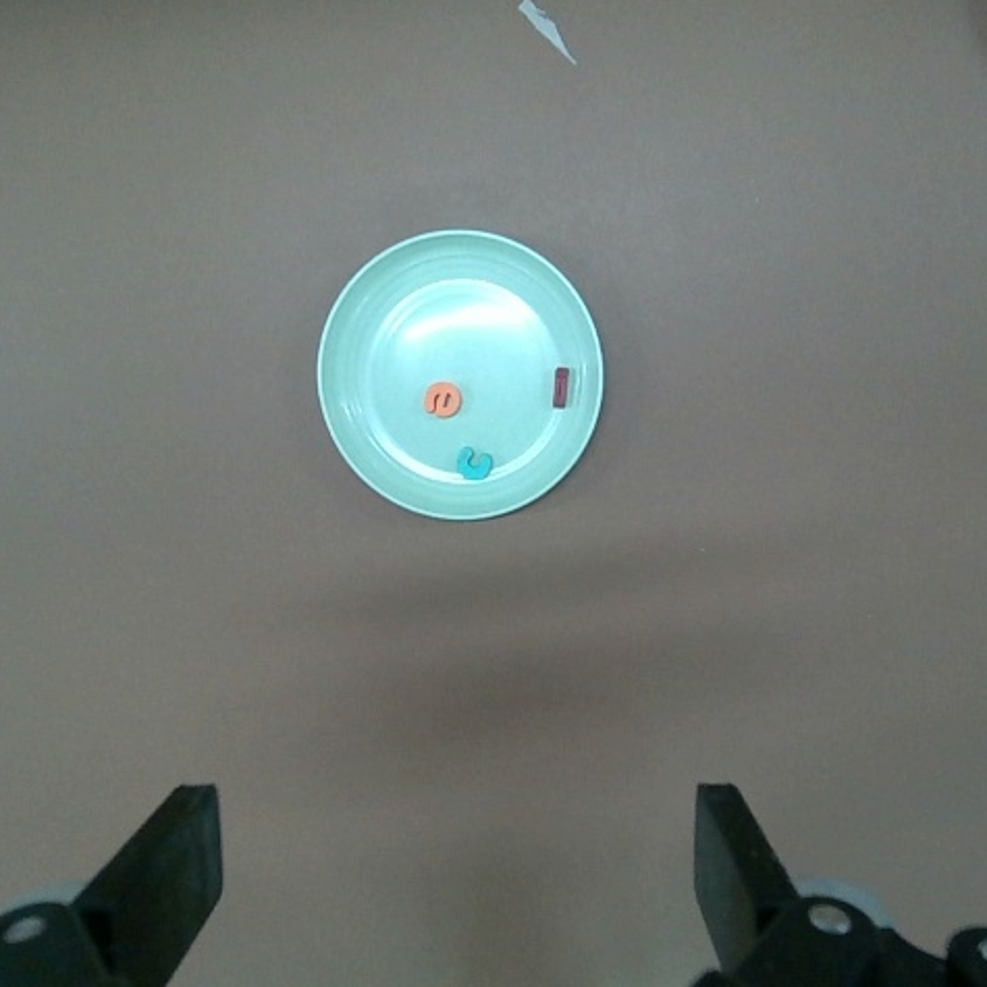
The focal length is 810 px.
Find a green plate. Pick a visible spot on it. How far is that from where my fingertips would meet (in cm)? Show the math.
Where the fingertips would meet: pixel (460, 801), depth: about 16.4 cm
Green plate: pixel (466, 310), depth: about 56.6 cm
Forward = object depth - fingertip depth = 56.6 - 16.4 = 40.2 cm
Right of the fingertips: about -2.1 cm
Down from the fingertips: about -19.4 cm
Total distance = sqrt(forward^2 + right^2 + down^2) = sqrt(40.2^2 + (-2.1)^2 + (-19.4)^2) = 44.7 cm
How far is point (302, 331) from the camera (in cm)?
57.6
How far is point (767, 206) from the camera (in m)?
0.56
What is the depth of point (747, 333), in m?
0.57
